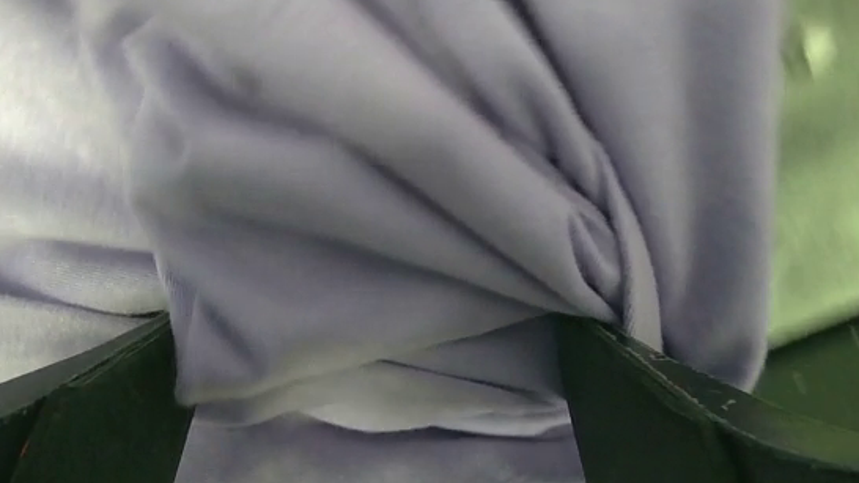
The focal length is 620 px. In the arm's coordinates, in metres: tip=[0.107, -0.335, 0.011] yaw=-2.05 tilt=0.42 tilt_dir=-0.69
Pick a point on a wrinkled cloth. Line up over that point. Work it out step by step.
Wrinkled cloth: pixel (425, 107)
Going straight down, the gripper lands at: (382, 317)
Error right in the image ≈ 0.009 m
Error up in the image ≈ 0.053 m
Image right, in the arm's axes = (cos(yaw), sin(yaw)) = (cos(-2.05), sin(-2.05)) = (-0.461, -0.887)
Image up, in the arm's axes = (-sin(yaw), cos(yaw)) = (0.887, -0.461)
Move = error right × image right + error up × image up = 0.009 × (-0.461, -0.887) + 0.053 × (0.887, -0.461) = (0.043, -0.032) m
Goal = tip + move = (0.107, -0.335) + (0.043, -0.032) = (0.150, -0.367) m
Distance to move = √(0.043² + (-0.032)²) = 0.054 m
Lined up before moving (within 0.02 m)? 0.054 ≥ 0.02, so no
